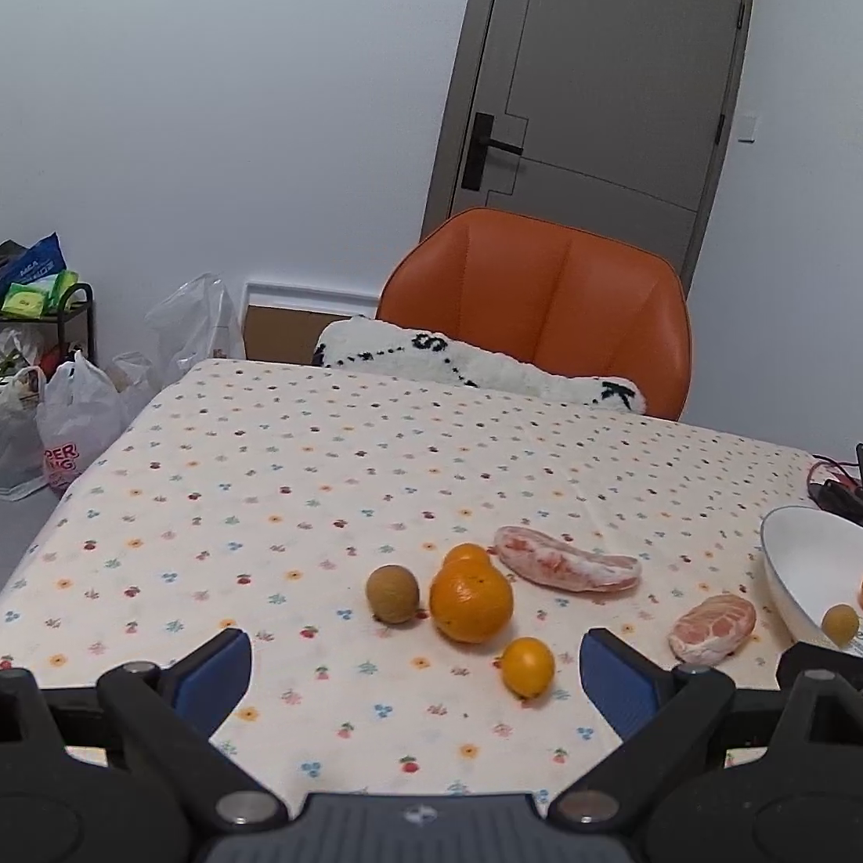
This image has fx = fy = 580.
nearer item, the orange chair vs the brown longan ... The brown longan
the brown longan est. width ... 2.5 cm
distance from camera to the rack ... 136.8 cm
